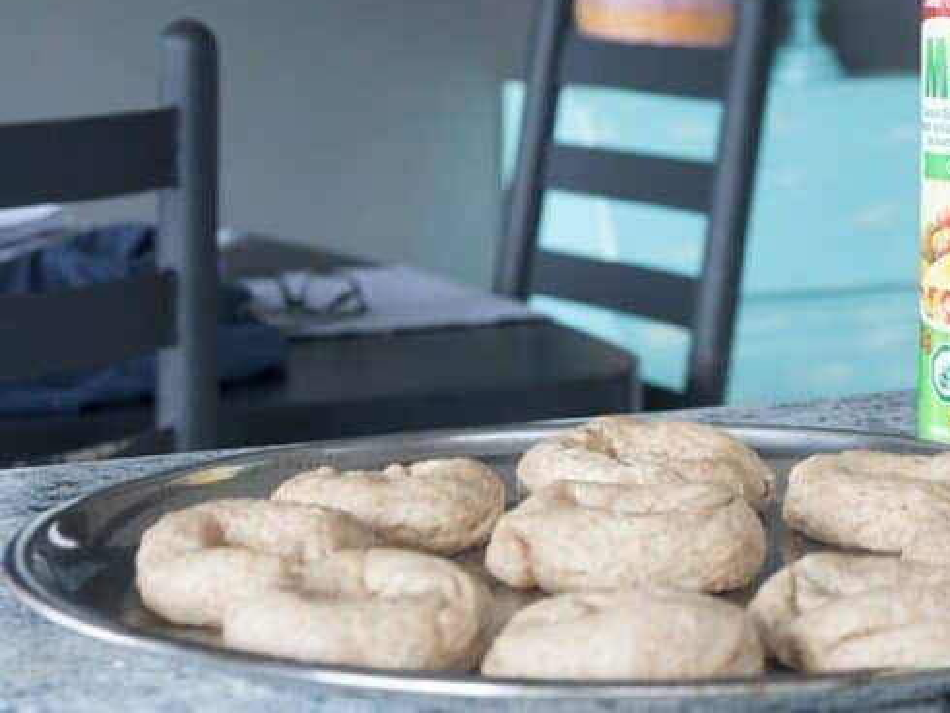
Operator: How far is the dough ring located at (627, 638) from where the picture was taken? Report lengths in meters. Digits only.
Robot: 1.33
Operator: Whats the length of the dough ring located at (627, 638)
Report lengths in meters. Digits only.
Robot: 0.10
